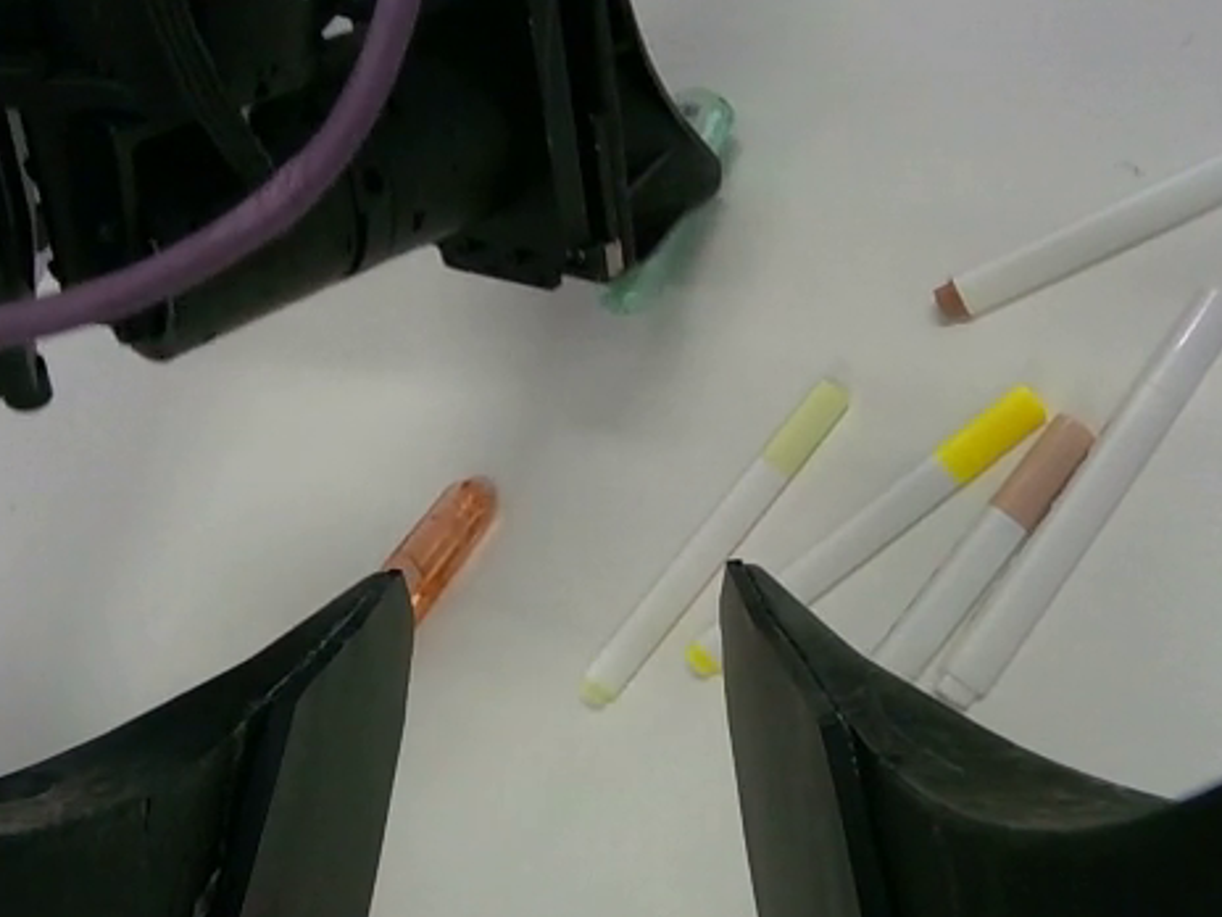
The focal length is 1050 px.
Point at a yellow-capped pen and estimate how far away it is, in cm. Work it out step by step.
Location: (820, 412)
Edge pixels: (585, 702), (839, 386)
Size in pixels = sqrt((839 - 585)^2 + (702 - 386)^2) = 405 px
Actual size ≈ 12.4 cm
Distance from the camera = focal length * actual size / size in pixels = 1050 * 12.4 / 405 = 32.1 cm
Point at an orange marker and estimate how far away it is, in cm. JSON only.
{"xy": [441, 544], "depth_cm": 37.6}
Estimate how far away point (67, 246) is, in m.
0.205
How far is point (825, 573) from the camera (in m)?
0.291
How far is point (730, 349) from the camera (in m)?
0.345
